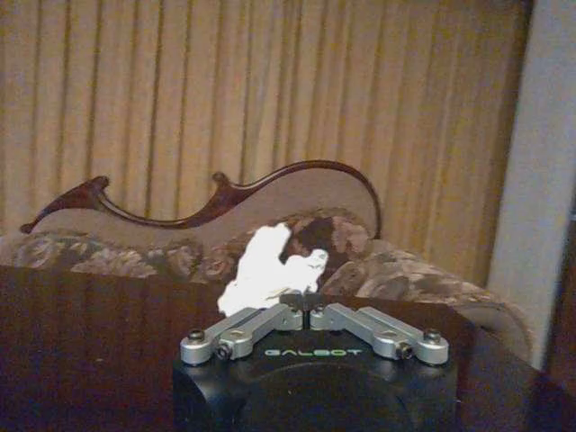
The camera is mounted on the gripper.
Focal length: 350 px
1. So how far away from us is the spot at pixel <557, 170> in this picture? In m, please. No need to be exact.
Roughly 1.57 meters.
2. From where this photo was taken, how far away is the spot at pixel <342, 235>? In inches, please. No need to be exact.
Estimated at 57 inches.
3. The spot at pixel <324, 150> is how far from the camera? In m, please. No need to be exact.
The spot at pixel <324, 150> sits about 2.23 meters away.
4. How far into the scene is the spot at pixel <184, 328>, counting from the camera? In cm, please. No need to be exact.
Roughly 39 centimeters from the viewpoint.
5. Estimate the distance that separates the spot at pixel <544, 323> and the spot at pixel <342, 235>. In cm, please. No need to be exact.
They're about 101 centimeters apart.
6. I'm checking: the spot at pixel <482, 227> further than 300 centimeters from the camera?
No.
